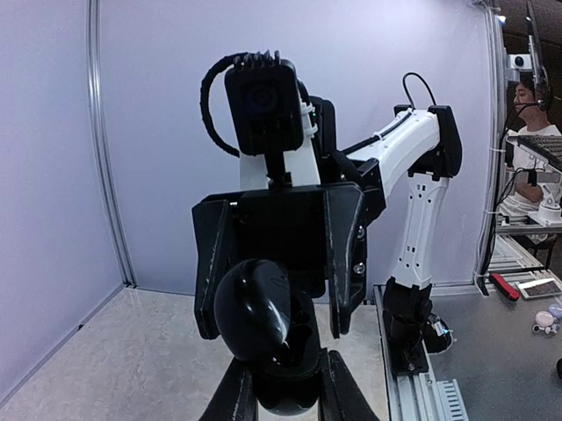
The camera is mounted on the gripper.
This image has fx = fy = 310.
The surface at (x=123, y=282) is how far from the camera?
Answer: 88.1 centimeters
The surface at (x=477, y=210) is how far from the camera?
Answer: 66.8 centimeters
The surface at (x=226, y=134) is how far from the camera?
Answer: 71.2 centimeters
The surface at (x=372, y=348) is how far from the camera?
Answer: 55.7 centimeters
The surface at (x=337, y=290) is how far from the camera?
Answer: 11.6 centimeters
The surface at (x=454, y=48) is how far from the camera?
Answer: 56.2 centimeters
Say the depth of the surface at (x=70, y=263).
Answer: 66.5 centimeters
How far does the surface at (x=70, y=263) sit from the surface at (x=337, y=290)?
Answer: 79.5 centimeters
